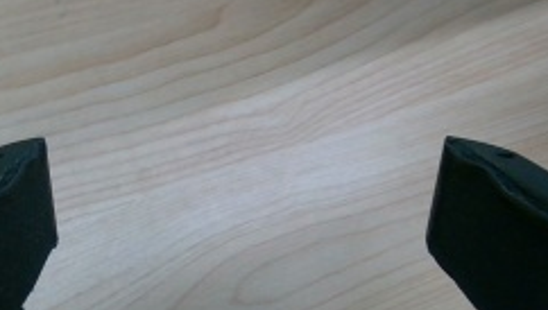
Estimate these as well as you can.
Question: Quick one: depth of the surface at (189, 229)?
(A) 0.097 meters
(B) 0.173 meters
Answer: B

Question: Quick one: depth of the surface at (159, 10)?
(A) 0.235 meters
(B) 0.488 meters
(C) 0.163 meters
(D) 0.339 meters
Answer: A

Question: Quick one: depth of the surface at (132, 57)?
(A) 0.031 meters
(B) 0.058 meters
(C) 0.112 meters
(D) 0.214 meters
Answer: D

